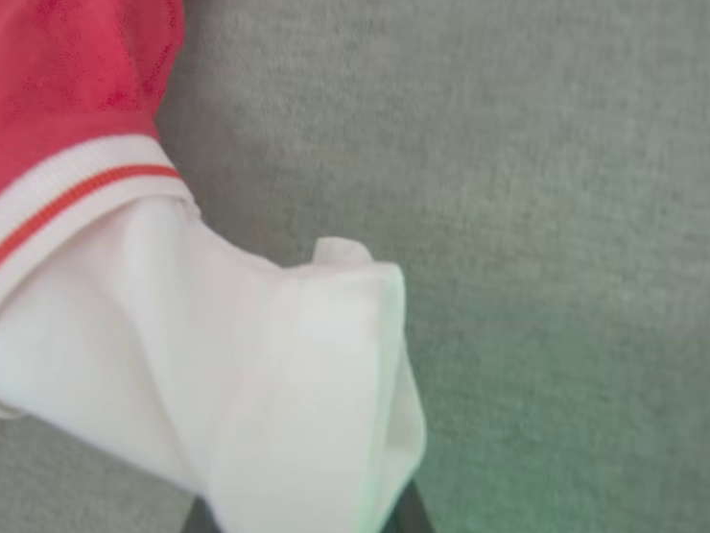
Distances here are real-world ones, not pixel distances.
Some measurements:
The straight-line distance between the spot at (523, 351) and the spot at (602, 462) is 0.03 meters.
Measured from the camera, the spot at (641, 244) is 0.12 meters away.
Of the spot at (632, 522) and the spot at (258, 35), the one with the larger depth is the spot at (258, 35).
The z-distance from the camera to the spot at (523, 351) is 0.12 meters.
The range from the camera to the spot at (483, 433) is 0.12 meters.
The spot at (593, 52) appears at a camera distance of 0.13 meters.
